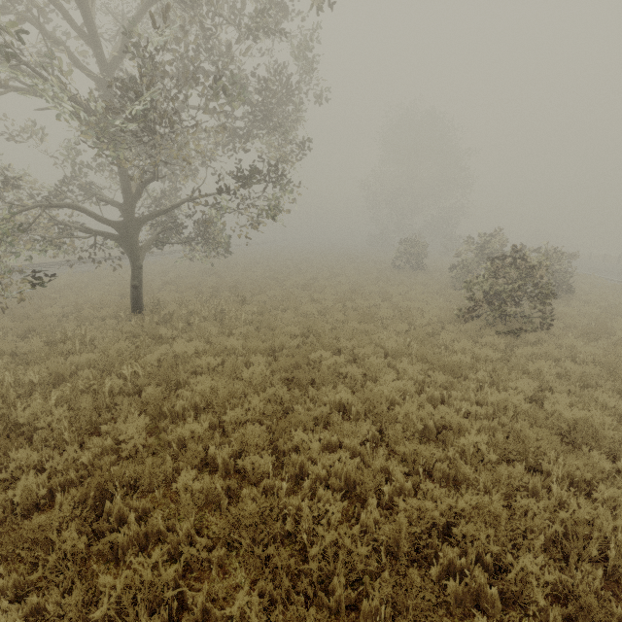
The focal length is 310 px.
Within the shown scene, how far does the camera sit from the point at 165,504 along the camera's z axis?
4312mm

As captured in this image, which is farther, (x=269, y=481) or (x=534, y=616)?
(x=269, y=481)

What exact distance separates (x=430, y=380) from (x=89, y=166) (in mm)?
15051

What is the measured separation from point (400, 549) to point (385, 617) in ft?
2.27

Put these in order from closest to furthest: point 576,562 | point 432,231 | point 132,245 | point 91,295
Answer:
point 576,562
point 132,245
point 91,295
point 432,231

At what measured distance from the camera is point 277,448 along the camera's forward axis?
538 centimetres

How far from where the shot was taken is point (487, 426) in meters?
5.78

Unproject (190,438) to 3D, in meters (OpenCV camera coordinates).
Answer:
(-2.21, 2.34, 5.68)

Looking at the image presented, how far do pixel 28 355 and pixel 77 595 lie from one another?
752 cm

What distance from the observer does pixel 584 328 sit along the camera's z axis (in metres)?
11.1

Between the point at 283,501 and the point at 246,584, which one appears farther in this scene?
the point at 283,501

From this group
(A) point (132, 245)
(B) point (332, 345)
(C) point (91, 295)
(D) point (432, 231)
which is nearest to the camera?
(B) point (332, 345)

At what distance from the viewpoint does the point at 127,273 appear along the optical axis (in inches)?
844

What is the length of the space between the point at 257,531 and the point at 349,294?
1260 centimetres

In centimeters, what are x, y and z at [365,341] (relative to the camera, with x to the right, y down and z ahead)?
(165, 92, 936)

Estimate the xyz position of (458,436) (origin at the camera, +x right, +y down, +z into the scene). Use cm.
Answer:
(266, 227, 561)

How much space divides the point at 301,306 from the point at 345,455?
8.68 m

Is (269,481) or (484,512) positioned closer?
(484,512)

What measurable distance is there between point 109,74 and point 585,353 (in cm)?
1647

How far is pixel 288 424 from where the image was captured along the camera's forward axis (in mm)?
5461

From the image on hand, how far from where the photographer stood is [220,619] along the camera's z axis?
3.06 m

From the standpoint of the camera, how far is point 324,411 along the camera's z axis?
6.05 meters

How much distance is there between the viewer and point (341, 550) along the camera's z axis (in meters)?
3.43
